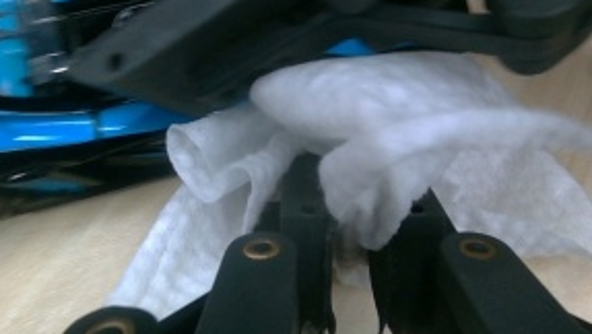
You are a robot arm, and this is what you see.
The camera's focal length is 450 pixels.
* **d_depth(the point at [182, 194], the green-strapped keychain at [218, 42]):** not in frame
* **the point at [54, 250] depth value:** 4 in
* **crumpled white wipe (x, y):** [401, 124]
